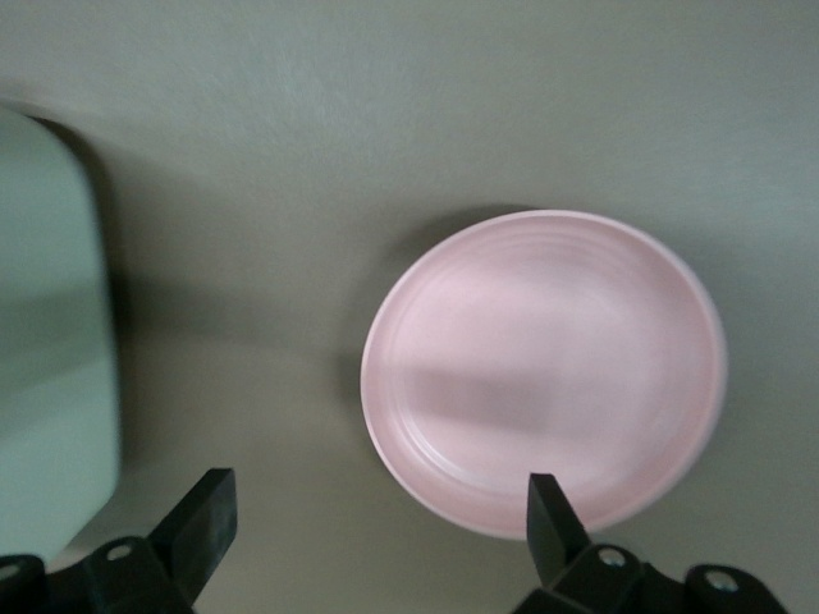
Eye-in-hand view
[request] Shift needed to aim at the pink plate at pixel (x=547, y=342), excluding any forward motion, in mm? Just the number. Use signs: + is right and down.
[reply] [+89, -33]
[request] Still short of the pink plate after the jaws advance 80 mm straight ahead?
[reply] yes
